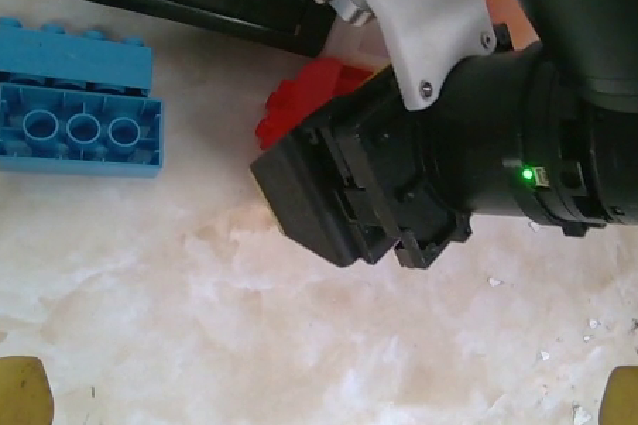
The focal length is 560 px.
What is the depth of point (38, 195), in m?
0.23
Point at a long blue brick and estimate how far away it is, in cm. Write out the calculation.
Pixel: (51, 129)
Opposite edges: (77, 173), (83, 91)
Span in pixels = sqrt((83 - 77)^2 + (173 - 91)^2) = 82 px
Real span ≈ 3.4 cm
Distance from the camera = focal length * real span / span in pixels = 560 * 3.4 / 82 = 23.2 cm
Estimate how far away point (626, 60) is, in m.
0.11
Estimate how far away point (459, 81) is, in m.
0.18
